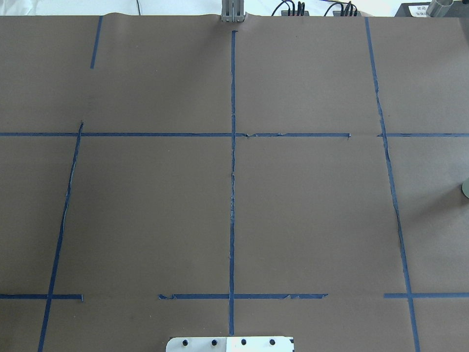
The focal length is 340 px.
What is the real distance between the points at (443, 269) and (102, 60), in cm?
104.3
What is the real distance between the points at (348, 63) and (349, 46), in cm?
6.2
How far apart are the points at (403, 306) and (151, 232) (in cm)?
59.7
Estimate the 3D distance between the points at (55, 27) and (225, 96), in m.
0.57
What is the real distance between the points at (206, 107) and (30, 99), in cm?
48.8
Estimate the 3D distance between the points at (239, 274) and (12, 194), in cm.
58.7
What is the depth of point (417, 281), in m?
0.77
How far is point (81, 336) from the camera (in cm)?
72.4
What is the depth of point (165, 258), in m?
0.79
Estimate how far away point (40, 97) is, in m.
0.93
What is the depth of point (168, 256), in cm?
79.0
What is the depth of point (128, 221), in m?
0.82
